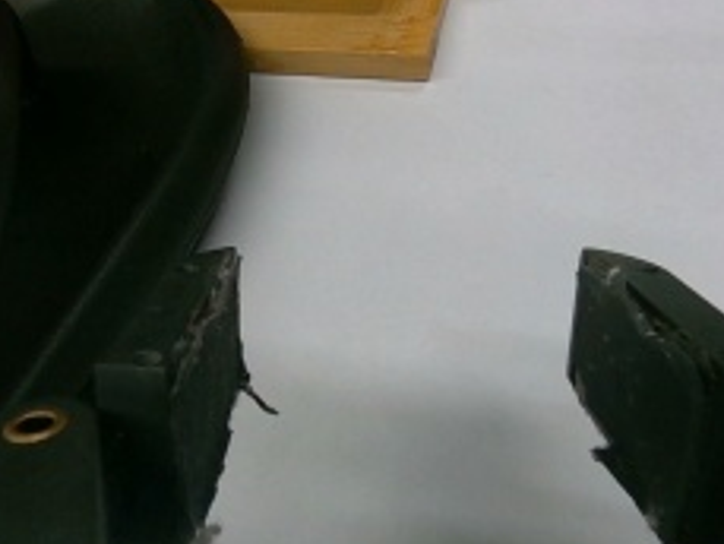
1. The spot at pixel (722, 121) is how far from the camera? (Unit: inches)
About 7.3 inches
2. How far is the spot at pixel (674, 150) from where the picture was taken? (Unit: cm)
About 18.1 centimetres
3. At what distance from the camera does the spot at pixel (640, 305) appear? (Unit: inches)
About 3.2 inches
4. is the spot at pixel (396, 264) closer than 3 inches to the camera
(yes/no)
No
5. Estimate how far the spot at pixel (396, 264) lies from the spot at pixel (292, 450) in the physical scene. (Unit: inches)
About 2.0 inches
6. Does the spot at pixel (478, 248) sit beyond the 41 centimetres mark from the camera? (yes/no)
No
